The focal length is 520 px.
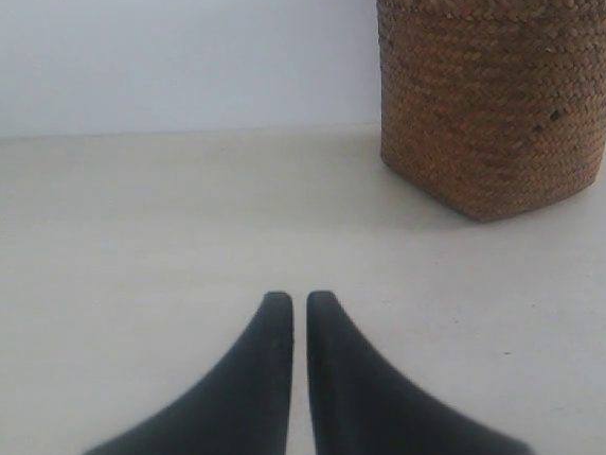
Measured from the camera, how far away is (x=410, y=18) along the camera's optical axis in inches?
16.88

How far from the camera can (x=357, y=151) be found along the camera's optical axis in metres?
0.627

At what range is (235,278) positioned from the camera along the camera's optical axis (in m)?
0.434

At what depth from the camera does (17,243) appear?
487 millimetres

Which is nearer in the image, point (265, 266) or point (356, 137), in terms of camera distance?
point (265, 266)

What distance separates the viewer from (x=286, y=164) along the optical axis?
1.976ft

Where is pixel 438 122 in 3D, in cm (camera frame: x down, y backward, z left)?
(-9.3, -46.2, -12.0)

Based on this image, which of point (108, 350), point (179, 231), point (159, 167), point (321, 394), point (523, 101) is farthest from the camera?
point (159, 167)

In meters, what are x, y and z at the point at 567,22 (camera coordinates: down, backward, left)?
(-0.150, -0.380, -0.193)

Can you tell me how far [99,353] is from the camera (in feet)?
1.214

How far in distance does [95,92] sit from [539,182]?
52.1cm

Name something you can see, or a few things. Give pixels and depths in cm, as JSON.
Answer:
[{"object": "wicker basket", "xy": [500, 94], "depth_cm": 41.8}]

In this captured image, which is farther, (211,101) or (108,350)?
(211,101)

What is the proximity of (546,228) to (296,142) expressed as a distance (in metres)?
0.309

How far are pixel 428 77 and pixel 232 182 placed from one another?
237mm

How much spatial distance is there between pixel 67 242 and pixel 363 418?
480 millimetres

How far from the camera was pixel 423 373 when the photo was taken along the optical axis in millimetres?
346

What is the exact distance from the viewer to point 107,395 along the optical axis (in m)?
0.341
